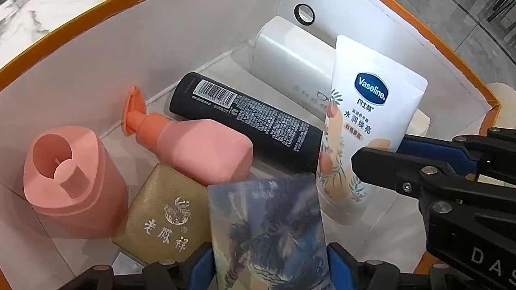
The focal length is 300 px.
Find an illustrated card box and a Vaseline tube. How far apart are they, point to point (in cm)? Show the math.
Illustrated card box: pixel (273, 252), depth ≈ 14.0 cm
Vaseline tube: pixel (370, 126), depth ≈ 14.6 cm
Gap across the image ≈ 7.8 cm
Depth gap = 14.6 - 14.0 = 0.6 cm
Straight-line distance = √(gap across the image² + depth gap²) = √(7.8² + 0.6²) = 7.8 cm
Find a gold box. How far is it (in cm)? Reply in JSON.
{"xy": [167, 219], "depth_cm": 16.5}
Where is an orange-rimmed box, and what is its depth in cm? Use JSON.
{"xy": [110, 7], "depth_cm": 13.4}
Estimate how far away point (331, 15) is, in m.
0.24
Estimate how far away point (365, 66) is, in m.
0.13
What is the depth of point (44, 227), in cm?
17.9
